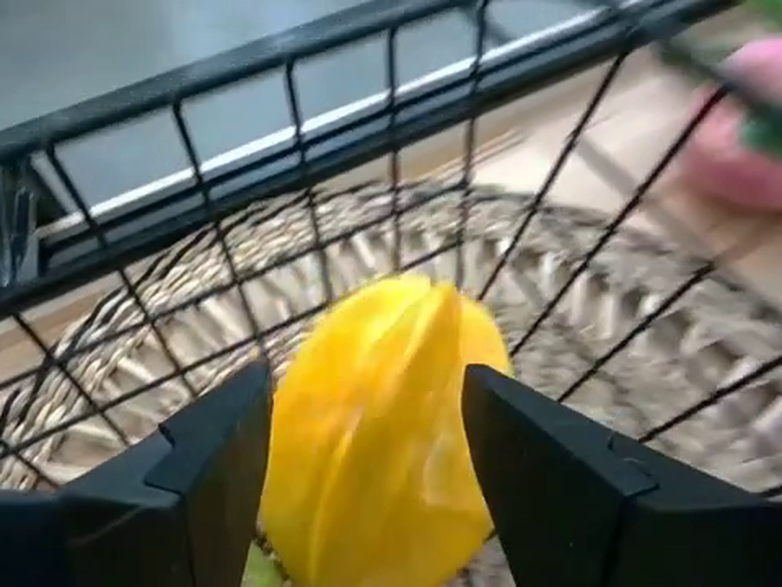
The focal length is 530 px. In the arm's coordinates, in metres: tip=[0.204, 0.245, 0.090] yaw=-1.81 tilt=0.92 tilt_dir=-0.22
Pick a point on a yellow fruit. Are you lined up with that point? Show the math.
Yellow fruit: at (375, 424)
Where the gripper would land if lowered straight down: (372, 433)
Gap right in the image ≈ 0.000 m
Gap up in the image ≈ 0.002 m
Image right, in the arm's axes = (cos(yaw), sin(yaw)) = (cos(-1.81), sin(-1.81)) = (-0.237, -0.972)
Image up, in the arm's axes = (-sin(yaw), cos(yaw)) = (0.972, -0.237)
Move = gap right × image right + gap up × image up = 0.000 × (-0.237, -0.972) + 0.002 × (0.972, -0.237) = (0.002, 0.000) m
Goal = tip + move = (0.204, 0.245) + (0.002, 0.000) = (0.206, 0.245) m
Distance to move = √(0.002² + 0.000²) = 0.002 m
Lined up (within 0.02 m)? 0.002 < 0.02, so yes
